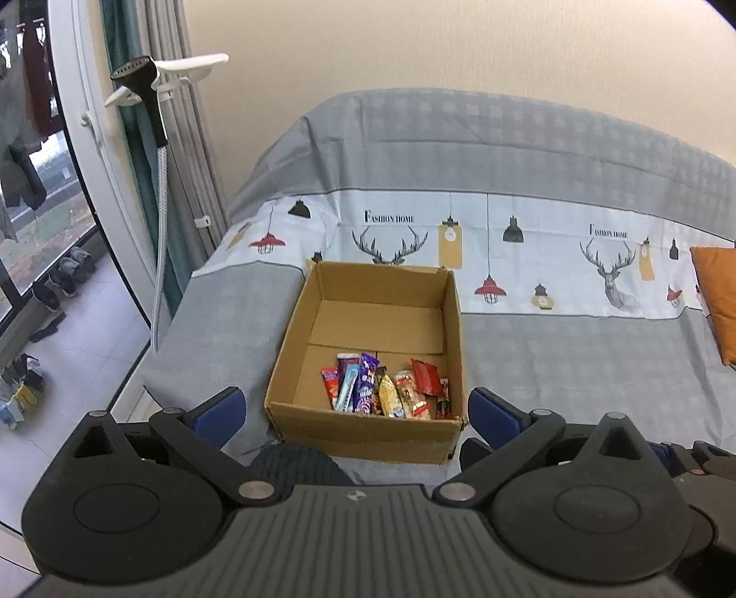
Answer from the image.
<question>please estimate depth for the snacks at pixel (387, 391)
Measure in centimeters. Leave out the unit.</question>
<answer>53.4</answer>
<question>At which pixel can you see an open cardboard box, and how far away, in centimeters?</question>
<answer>(368, 433), 47.3 cm</answer>
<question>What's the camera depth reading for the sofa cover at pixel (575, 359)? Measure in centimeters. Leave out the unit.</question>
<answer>62.7</answer>
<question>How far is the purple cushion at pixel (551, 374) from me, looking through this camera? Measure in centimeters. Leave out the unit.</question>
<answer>can't see any purple cushion</answer>
